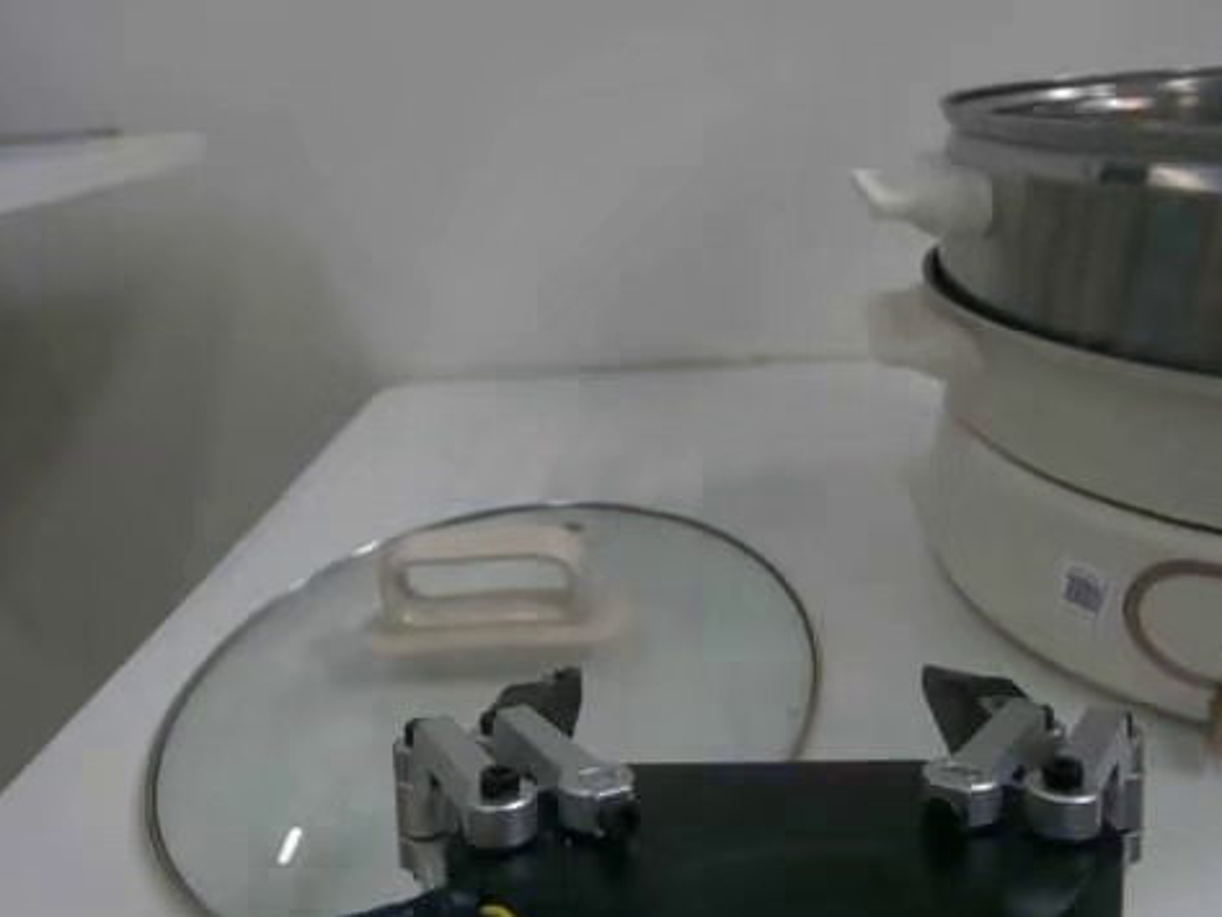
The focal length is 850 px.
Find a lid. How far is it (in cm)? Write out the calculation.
Location: (308, 703)
Endpoints: (147, 818), (779, 575)
Size in the image = √((779 − 147)² + (818 − 575)²) = 677 px
Actual size ≈ 28.7 cm
Depth = focal length × actual size / size in the image = 850 × 28.7 / 677 = 36.0 cm
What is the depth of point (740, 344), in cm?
71.1
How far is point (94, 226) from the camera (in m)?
0.671
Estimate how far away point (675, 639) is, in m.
0.399
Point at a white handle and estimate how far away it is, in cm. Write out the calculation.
Location: (936, 197)
Endpoints: (870, 205), (990, 189)
Size in the image = √((990 − 870)² + (205 − 189)²) = 121 px
Actual size ≈ 4.4 cm
Depth = focal length × actual size / size in the image = 850 × 4.4 / 121 = 30.9 cm
